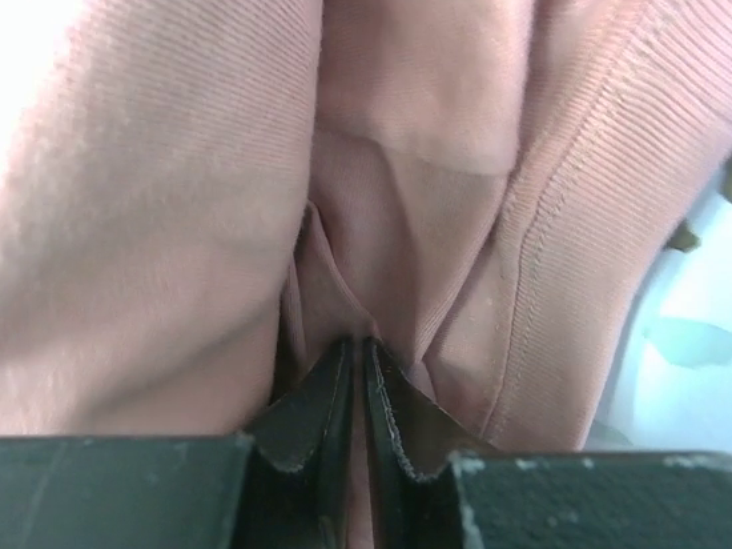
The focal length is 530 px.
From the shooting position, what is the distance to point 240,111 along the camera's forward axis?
0.09 meters

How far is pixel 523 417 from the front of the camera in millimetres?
116

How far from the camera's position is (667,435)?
10.0cm

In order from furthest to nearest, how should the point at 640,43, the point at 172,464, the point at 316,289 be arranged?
the point at 316,289 → the point at 640,43 → the point at 172,464

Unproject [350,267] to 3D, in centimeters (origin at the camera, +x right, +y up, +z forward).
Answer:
(-0.4, 0.2, 12.4)

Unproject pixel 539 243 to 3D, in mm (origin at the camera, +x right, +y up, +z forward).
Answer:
(33, 6, 100)

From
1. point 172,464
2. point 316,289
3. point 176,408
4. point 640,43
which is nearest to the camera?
point 172,464

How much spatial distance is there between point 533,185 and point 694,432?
55 millimetres

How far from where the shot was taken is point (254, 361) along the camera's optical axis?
0.12m

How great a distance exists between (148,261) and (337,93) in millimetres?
52

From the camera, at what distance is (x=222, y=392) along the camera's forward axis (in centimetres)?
11.1

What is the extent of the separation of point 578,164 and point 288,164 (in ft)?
0.17

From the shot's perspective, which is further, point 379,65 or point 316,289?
point 316,289

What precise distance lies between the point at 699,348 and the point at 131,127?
0.334ft

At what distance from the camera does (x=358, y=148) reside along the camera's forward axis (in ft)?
0.38

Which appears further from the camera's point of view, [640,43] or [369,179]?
[369,179]

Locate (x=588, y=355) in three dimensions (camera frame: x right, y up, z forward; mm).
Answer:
(44, -16, 102)

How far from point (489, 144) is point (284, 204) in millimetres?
41

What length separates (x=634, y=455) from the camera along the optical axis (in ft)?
0.11

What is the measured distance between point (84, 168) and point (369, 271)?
0.07 m

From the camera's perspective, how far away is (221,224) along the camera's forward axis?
0.10 meters

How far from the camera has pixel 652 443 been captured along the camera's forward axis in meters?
0.10

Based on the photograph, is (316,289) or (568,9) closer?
(568,9)
